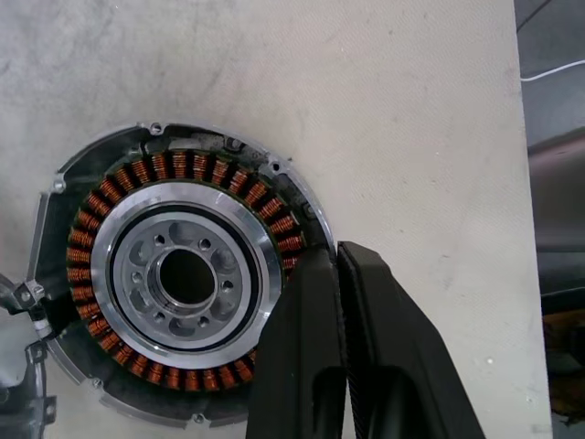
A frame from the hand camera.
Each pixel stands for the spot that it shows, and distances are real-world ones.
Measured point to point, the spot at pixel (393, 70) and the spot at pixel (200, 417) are 13.0 cm apart.
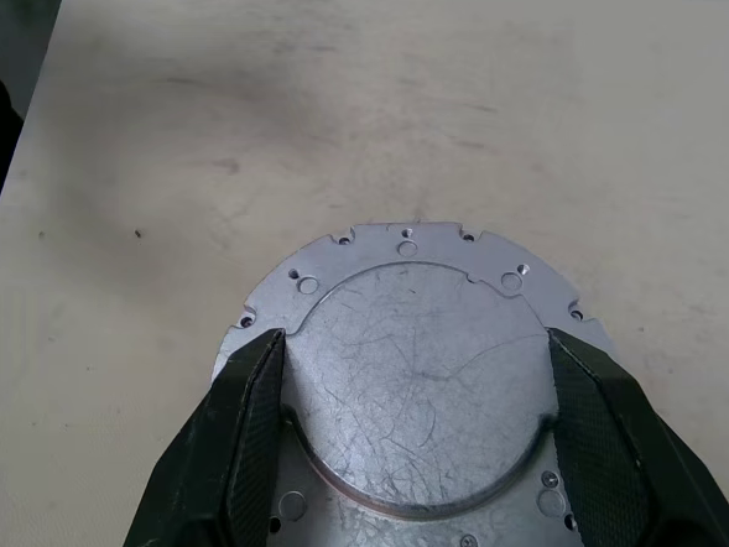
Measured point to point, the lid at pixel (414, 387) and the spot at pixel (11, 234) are 16.1 cm apart.
